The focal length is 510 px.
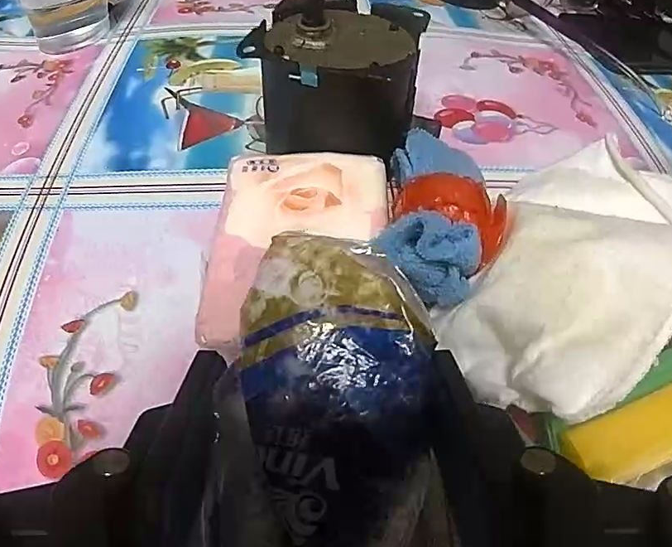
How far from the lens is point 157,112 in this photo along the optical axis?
23.1 cm

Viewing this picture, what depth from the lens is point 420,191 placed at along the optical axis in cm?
15.3

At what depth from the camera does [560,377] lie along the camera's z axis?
0.116 meters

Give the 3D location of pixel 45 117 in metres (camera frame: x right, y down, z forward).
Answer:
(-0.152, -0.079, 0.225)

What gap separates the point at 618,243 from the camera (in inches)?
5.03

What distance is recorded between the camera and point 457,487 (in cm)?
8.9

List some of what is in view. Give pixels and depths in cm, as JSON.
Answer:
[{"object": "orange ball", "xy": [448, 203], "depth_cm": 14.8}, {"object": "dark motor", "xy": [340, 79], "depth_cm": 15.8}, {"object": "white towel", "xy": [584, 302], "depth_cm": 12.3}, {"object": "pink tissue pack", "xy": [303, 203], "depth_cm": 16.2}, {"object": "blue cloth", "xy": [431, 244], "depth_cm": 14.0}, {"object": "blue tissue pack", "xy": [336, 418], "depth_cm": 9.9}]

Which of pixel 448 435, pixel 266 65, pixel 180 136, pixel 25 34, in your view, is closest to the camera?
pixel 448 435

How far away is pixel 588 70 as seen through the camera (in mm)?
287

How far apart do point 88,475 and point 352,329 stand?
6.0 cm

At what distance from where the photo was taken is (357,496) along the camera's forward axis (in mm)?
97

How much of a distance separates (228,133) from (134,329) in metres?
0.106

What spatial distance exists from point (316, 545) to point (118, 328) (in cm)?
10.1

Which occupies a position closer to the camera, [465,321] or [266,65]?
[465,321]

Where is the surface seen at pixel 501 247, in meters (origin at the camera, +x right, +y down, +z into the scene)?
(0.049, -0.007, 0.143)

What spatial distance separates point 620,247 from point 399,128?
0.304ft

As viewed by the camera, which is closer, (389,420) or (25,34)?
(389,420)

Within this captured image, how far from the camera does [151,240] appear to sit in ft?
0.599
